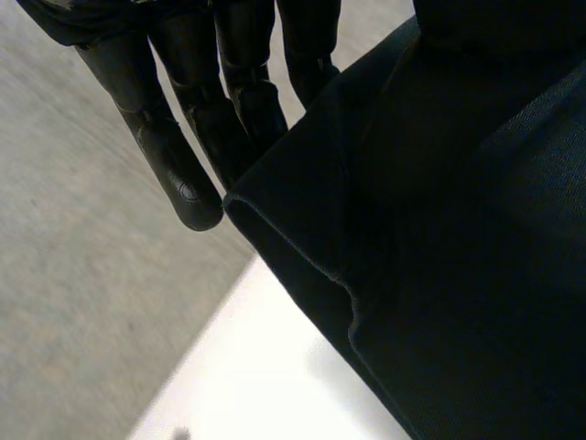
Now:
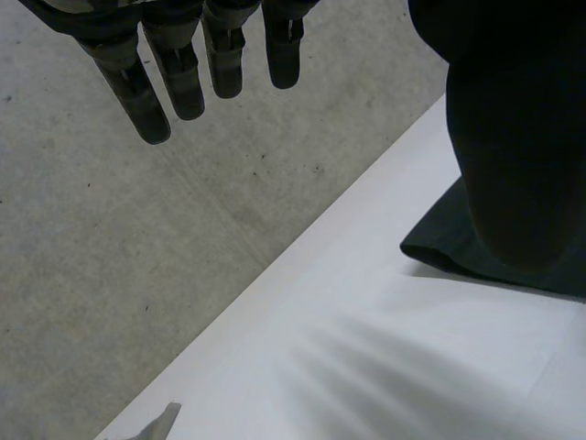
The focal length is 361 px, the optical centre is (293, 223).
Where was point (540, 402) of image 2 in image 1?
out of view
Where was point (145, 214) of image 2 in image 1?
[107, 224]
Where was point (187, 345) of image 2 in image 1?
[183, 356]
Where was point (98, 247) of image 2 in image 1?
[61, 270]
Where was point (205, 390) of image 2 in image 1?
[214, 411]
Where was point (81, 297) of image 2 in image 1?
[53, 330]
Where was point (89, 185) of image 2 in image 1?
[35, 203]
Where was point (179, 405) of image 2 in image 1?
[187, 432]
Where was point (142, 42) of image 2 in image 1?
hidden
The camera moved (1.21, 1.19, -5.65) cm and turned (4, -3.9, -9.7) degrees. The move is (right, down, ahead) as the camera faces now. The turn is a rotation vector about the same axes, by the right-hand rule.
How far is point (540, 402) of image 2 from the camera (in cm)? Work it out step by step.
Match in image 1: out of view, so can't triangulate
Estimated depth ≈ 17.8 cm
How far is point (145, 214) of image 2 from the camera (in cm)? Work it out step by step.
Match in image 1: (107, 224)
Lens distortion: small
With the camera's turn undone = (107, 224) rotated by (-4, 3.9, 9.7) degrees = (137, 220)
Shift in x = 137 − 145 = -8 px, too small to triangulate
Estimated depth ≈ 62.5 cm
